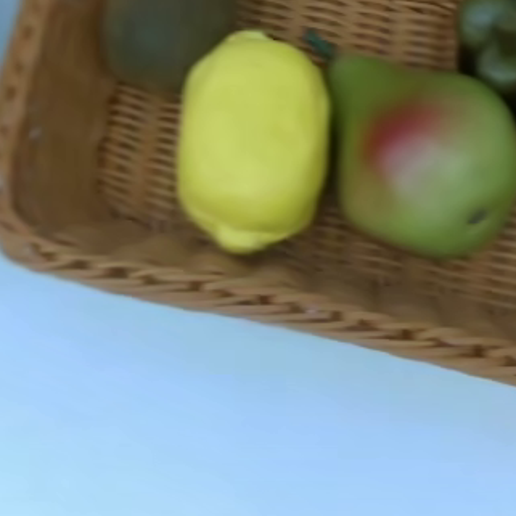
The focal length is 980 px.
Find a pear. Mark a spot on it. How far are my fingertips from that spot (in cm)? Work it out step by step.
Where the fingertips would meet: at (261, 442), depth ≈ 12.0 cm
Pear: at (430, 153), depth ≈ 37.2 cm
Ahead = object depth − fingertip depth = 37.2 − 12.0 = 25.2 cm
Right of the fingertips ≈ 6.9 cm
Down from the fingertips ≈ -4.7 cm
Total distance = √(ahead² + right² + down²) = √(25.2² + 6.9² + (-4.7)²) = 26.5 cm
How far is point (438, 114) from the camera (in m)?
0.377
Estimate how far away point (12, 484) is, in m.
0.394
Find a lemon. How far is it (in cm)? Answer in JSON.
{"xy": [258, 106], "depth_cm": 37.6}
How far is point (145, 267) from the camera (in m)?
0.356
